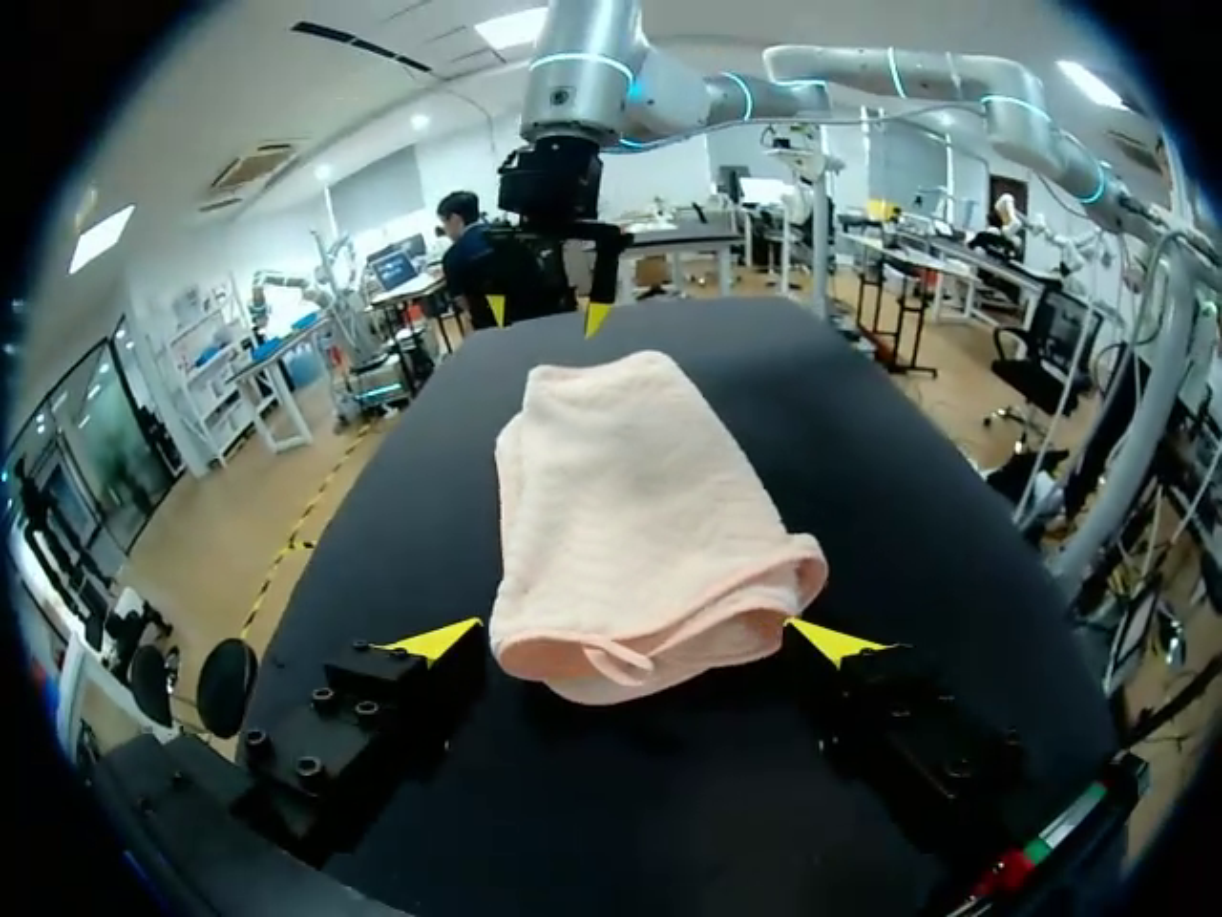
check: width of the towel < 7 centimetres? Reply YES or NO. -> NO
Depth of the towel from the viewer (centimeters)? -> 25.9 centimetres
